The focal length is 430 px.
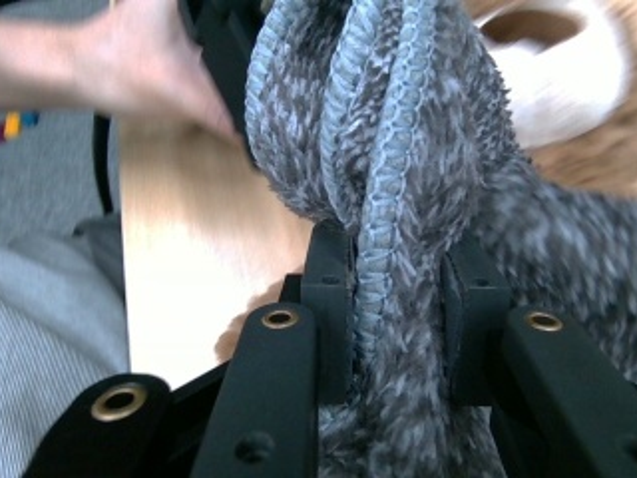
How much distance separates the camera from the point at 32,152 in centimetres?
109.8

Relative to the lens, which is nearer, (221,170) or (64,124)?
(221,170)

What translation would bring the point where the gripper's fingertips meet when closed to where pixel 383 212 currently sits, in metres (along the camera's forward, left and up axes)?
(-0.032, 0.006, 0.011)

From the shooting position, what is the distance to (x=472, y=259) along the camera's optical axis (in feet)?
0.270

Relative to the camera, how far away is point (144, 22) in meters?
0.197

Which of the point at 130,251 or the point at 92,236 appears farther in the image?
the point at 92,236

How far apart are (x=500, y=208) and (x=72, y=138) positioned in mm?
1216

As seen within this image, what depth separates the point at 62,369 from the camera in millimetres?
260

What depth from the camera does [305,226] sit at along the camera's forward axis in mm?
249

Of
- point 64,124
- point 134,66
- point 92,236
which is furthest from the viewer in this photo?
point 64,124

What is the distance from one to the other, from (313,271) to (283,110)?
35mm

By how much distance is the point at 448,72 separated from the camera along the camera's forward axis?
8.0cm

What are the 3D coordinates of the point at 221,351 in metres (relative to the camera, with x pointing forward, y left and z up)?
(0.224, 0.049, -0.057)

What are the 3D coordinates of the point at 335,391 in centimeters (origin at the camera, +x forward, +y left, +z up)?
(7.8, -0.3, -2.7)

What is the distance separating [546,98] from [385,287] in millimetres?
103

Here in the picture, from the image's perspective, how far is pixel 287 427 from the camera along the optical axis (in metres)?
0.051

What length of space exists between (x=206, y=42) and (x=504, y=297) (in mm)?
146

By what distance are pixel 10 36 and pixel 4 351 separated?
0.168m

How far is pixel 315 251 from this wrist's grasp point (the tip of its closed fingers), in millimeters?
29

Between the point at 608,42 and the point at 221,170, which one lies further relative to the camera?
the point at 221,170

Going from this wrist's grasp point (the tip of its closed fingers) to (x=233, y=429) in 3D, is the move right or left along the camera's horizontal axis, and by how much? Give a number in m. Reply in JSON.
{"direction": "left", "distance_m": 0.027}

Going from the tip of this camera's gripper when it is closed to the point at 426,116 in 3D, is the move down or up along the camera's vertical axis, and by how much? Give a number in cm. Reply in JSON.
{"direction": "up", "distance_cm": 2.9}

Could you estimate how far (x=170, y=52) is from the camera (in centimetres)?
19.8

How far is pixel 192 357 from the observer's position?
0.738ft

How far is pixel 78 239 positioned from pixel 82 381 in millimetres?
134

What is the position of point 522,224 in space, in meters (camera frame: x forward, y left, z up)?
(0.095, -0.047, 0.003)

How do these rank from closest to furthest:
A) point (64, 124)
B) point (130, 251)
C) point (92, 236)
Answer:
point (130, 251), point (92, 236), point (64, 124)
